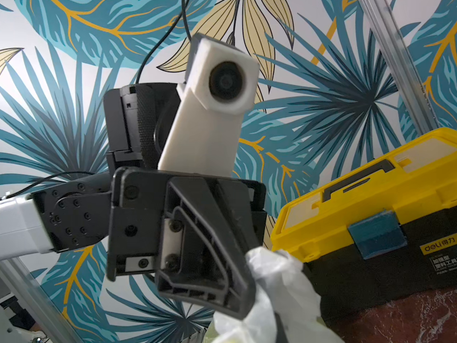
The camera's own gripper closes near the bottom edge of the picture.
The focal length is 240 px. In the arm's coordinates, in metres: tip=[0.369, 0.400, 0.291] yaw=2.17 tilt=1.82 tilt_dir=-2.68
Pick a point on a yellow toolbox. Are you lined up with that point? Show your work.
Yellow toolbox: at (413, 224)
Where the gripper would land, going straight down: (265, 325)
Error right in the image ≈ 0.161 m
Error up in the image ≈ 0.245 m
Image right, in the arm's axes = (cos(yaw), sin(yaw)) = (cos(2.17), sin(2.17)) = (-0.564, 0.826)
Image up, in the arm's axes = (-sin(yaw), cos(yaw)) = (-0.826, -0.564)
Move = error right × image right + error up × image up = 0.161 × (-0.564, 0.826) + 0.245 × (-0.826, -0.564) = (-0.293, -0.005) m
Target = tip + move = (0.369, 0.400) + (-0.293, -0.005) = (0.076, 0.395) m
Length of the move = √((-0.293)² + (-0.005)²) = 0.293 m
Lined up (within 0.02 m)? 0.293 ≥ 0.02, so no
